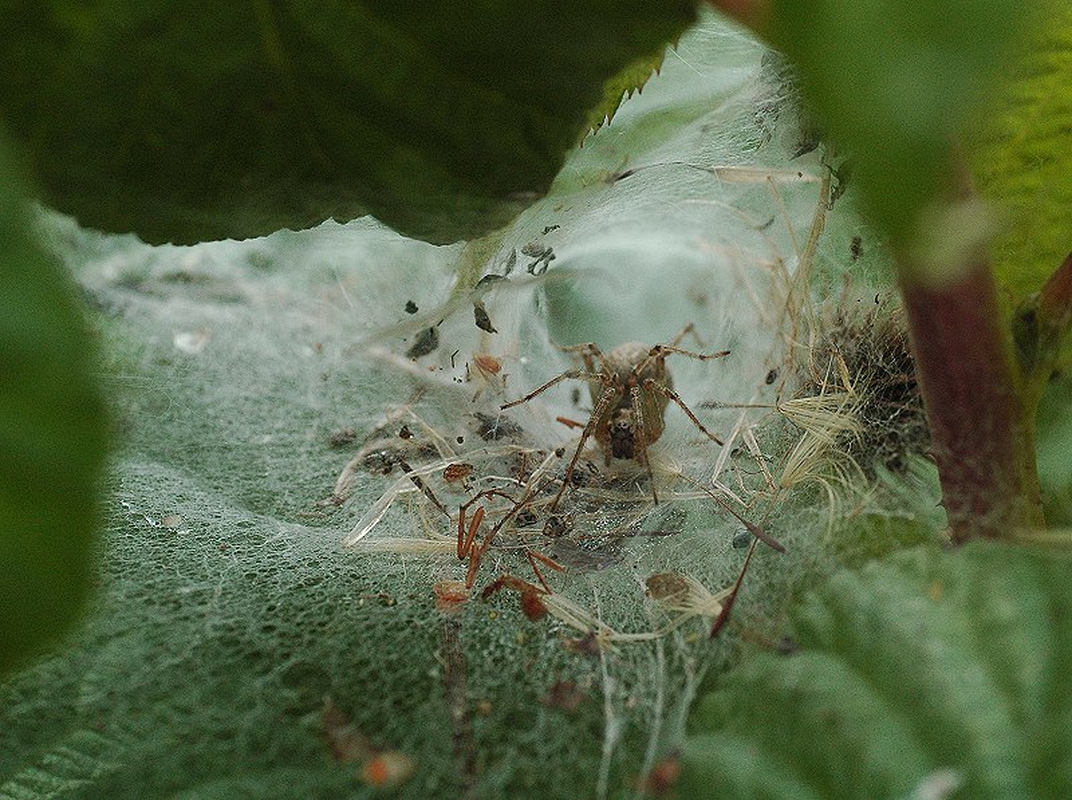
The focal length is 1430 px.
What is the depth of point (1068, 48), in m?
0.10
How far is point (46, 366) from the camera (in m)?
0.08
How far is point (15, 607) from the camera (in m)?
0.08
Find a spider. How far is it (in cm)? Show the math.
Pixel: (626, 398)
Edges: (551, 505), (693, 334)
Size in pixels = sqrt((693 - 551)^2 + (505 - 334)^2) = 222 px
True size: about 2.4 cm
Distance from the camera = focal length * true size / size in pixels = 1430 * 2.4 / 222 = 15.5 cm
